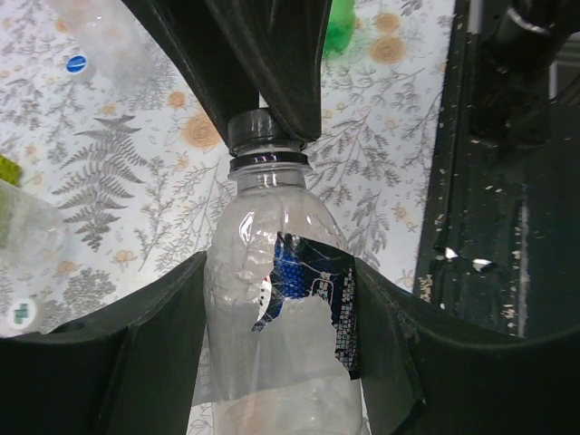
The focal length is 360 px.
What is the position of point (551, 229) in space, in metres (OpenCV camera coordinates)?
(0.236, 0.008, 0.309)

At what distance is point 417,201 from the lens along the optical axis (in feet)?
1.08

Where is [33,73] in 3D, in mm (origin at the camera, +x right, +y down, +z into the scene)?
(-309, -181, 433)

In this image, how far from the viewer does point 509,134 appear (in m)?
0.34

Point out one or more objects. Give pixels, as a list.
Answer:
- clear bottle [285,311]

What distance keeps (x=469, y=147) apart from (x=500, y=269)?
12.2cm

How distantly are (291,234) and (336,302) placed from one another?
2.6 cm

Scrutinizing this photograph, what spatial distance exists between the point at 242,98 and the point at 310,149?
0.23 metres

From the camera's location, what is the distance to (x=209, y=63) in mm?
129

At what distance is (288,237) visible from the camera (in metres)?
0.11

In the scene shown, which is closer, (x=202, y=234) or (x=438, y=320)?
(x=438, y=320)

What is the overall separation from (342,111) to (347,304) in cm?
29.4

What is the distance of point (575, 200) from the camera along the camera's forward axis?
0.32 meters

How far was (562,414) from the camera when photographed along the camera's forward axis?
41 mm

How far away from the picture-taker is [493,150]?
0.34 meters

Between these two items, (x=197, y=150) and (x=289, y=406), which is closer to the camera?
(x=289, y=406)

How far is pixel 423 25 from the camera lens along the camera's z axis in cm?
39.8

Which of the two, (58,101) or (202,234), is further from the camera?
(58,101)
